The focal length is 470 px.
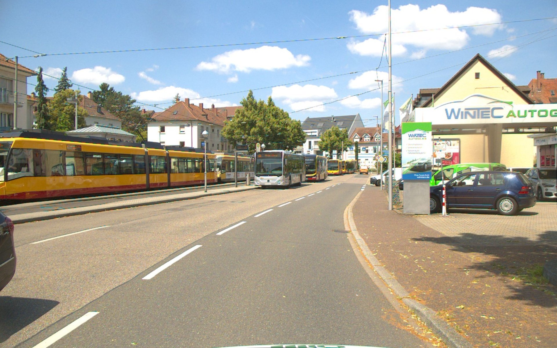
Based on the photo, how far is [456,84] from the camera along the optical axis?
50156mm

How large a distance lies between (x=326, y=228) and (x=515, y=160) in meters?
43.0

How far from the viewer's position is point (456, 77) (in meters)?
49.8

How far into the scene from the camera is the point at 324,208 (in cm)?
1992

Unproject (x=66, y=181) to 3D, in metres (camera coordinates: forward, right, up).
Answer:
(24.27, -11.20, -0.49)

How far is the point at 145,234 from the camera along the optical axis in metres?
11.0

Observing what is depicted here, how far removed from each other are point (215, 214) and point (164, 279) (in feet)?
31.0

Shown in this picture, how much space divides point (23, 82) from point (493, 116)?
41526 millimetres

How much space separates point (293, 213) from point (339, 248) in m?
7.30

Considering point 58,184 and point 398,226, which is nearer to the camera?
point 398,226

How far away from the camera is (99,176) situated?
27141 millimetres

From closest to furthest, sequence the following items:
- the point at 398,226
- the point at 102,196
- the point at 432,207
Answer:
the point at 398,226, the point at 432,207, the point at 102,196

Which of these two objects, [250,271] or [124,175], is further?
[124,175]

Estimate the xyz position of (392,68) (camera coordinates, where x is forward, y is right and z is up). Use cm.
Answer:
(1793, 418, 375)

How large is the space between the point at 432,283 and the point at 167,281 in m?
3.70

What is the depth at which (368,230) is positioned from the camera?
1252 centimetres

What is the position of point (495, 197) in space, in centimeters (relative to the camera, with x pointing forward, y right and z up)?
(1574, 716, -83)

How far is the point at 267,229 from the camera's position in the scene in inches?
485

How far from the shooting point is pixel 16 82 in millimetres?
43542

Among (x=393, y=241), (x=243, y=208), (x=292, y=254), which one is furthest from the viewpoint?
(x=243, y=208)

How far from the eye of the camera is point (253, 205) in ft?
66.7

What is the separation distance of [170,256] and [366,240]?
14.9 ft

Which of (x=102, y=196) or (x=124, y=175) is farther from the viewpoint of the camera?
(x=124, y=175)
